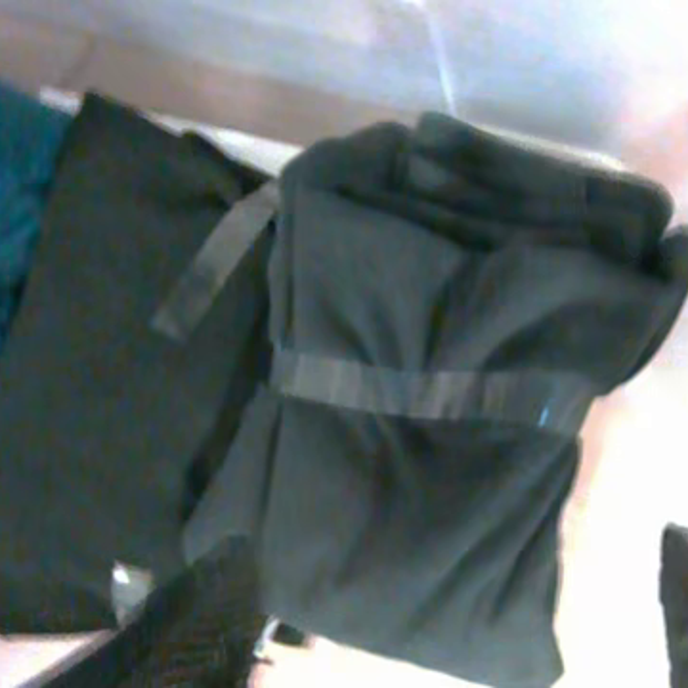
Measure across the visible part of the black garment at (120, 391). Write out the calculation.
Actual size ≈ 17.7 cm
Edge pixels: (43, 631), (202, 142)
Size in pixels = sqrt((202 - 43)^2 + (631 - 142)^2) = 514 px
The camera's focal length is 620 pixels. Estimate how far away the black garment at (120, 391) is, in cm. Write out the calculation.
Depth = focal length * actual size / size in pixels = 620 * 17.7 / 514 = 21.4 cm
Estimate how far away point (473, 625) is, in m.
0.17
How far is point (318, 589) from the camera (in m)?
0.17
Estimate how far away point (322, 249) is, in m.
0.18
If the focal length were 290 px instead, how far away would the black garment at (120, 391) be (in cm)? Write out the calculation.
Depth = focal length * actual size / size in pixels = 290 * 17.7 / 514 = 10.0 cm
